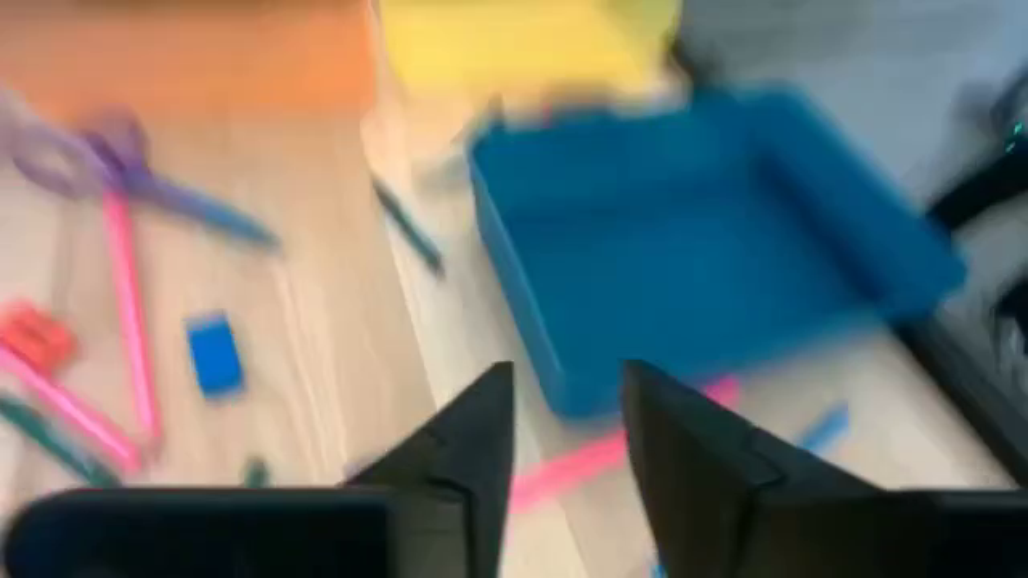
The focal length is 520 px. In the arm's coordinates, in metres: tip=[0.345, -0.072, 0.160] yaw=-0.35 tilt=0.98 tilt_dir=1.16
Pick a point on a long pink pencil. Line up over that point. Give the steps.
Long pink pencil: pixel (116, 209)
Where the gripper would land: (507, 535)
Offset right in the image ~ -0.255 m
Offset up in the image ~ 0.184 m
Image right, in the arm's axes = (cos(yaw), sin(yaw)) = (cos(-0.35), sin(-0.35)) = (0.939, -0.343)
Image up, in the arm's axes = (-sin(yaw), cos(yaw)) = (0.343, 0.939)
Move = offset right * image right + offset up * image up = -0.255 * (0.939, -0.343) + 0.184 * (0.343, 0.939) = (-0.176, 0.260) m
Goal = tip + move = (0.345, -0.072) + (-0.176, 0.260) = (0.169, 0.188) m
Length of the move = sqrt((-0.176)**2 + 0.260**2) = 0.314 m
Lined up already (within 0.02 m)? 0.314 >= 0.02, so no
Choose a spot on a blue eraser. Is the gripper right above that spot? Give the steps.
Blue eraser: pixel (212, 344)
Where the gripper would land: (507, 535)
Offset right in the image ~ -0.166 m
Offset up in the image ~ 0.092 m
Image right, in the arm's axes = (cos(yaw), sin(yaw)) = (cos(-0.35), sin(-0.35)) = (0.939, -0.343)
Image up, in the arm's axes = (-sin(yaw), cos(yaw)) = (0.343, 0.939)
Move = offset right * image right + offset up * image up = -0.166 * (0.939, -0.343) + 0.092 * (0.343, 0.939) = (-0.124, 0.143) m
Goal = tip + move = (0.345, -0.072) + (-0.124, 0.143) = (0.221, 0.071) m
Length of the move = sqrt((-0.124)**2 + 0.143**2) = 0.189 m
Lined up (within 0.02 m)? 0.189 >= 0.02, so no
